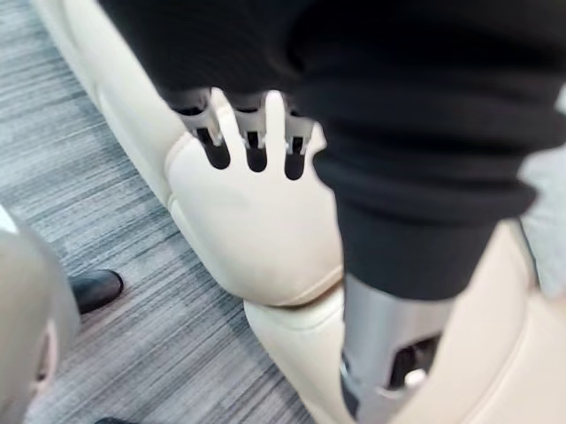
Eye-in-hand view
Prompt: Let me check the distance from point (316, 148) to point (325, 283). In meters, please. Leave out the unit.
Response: 0.139

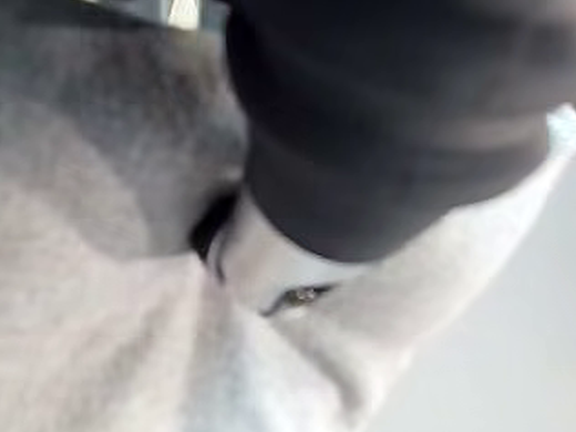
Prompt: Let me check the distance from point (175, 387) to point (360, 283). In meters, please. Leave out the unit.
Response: 0.044

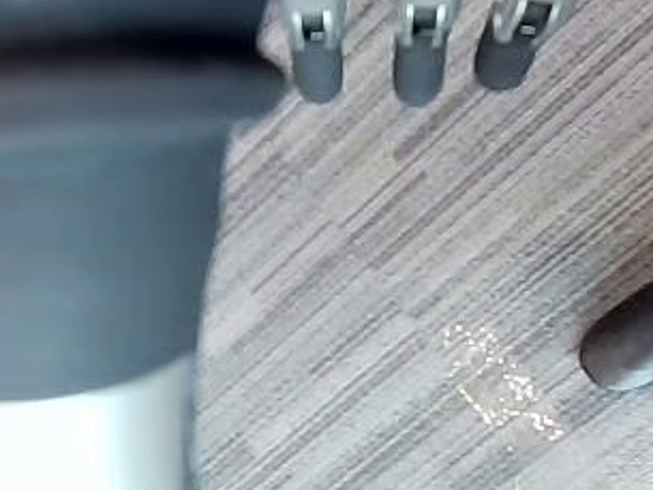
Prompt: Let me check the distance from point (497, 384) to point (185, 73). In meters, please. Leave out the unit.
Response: 0.553

